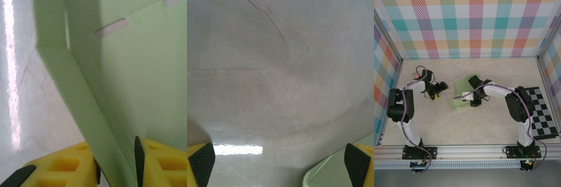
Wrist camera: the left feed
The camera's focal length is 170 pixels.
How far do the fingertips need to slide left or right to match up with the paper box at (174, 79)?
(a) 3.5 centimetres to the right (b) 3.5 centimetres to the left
a
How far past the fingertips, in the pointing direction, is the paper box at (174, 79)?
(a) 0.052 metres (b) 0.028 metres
b
